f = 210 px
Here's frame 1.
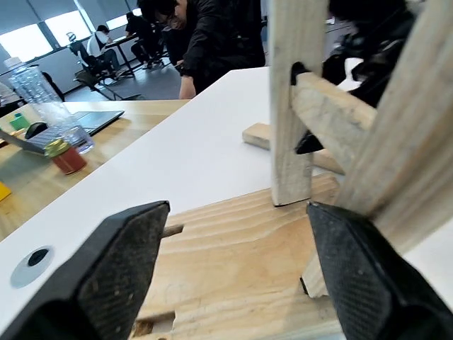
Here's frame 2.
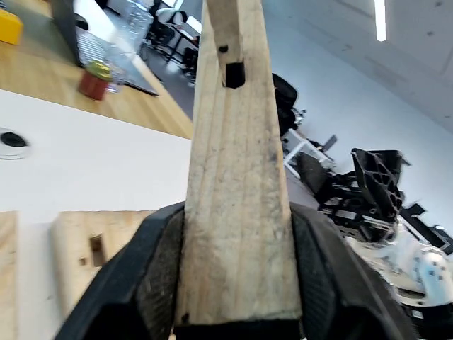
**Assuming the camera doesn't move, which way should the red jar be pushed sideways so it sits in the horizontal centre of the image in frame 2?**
Right.

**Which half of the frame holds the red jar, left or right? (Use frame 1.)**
Left.

